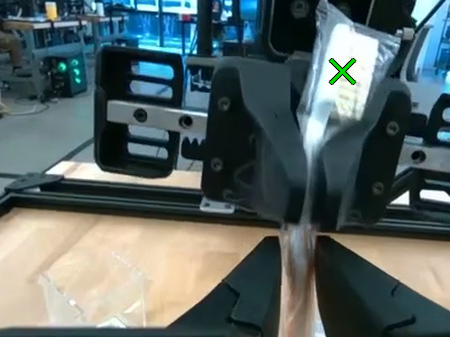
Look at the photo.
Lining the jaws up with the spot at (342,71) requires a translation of 1.6 cm right and 4.9 cm up.
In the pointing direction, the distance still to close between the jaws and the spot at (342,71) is 2.4 cm.
